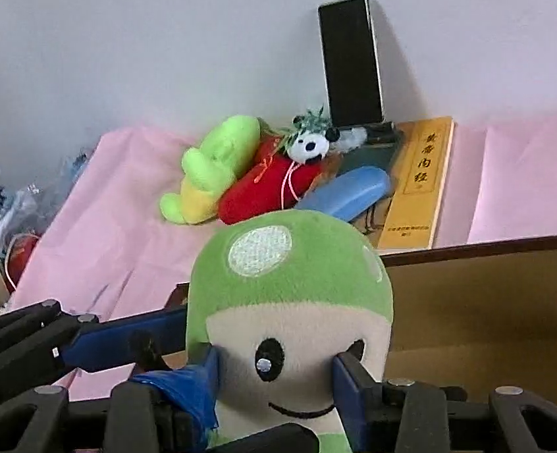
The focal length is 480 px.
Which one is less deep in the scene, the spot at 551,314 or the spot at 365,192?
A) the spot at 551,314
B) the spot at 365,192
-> A
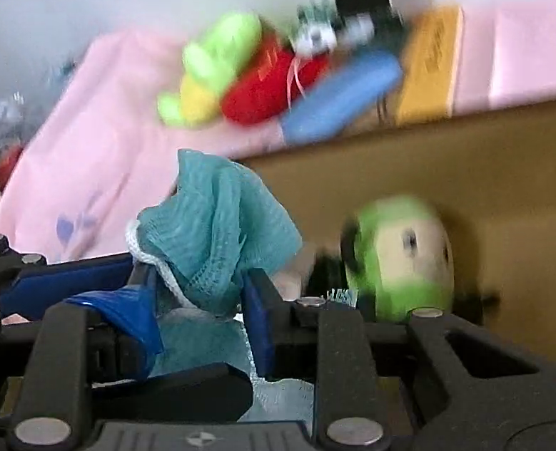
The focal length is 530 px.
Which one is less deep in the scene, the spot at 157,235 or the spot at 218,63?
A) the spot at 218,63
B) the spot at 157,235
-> B
